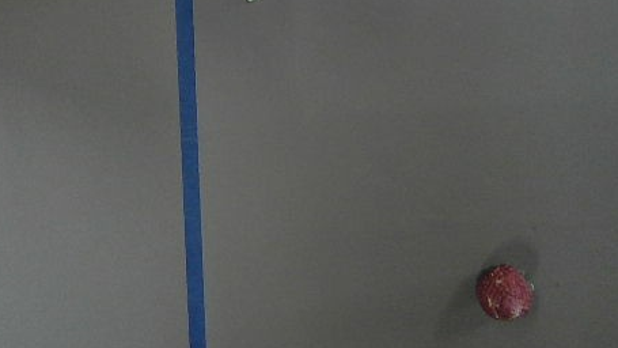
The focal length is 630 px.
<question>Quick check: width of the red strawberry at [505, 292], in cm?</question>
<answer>Approximately 3.0 centimetres.</answer>
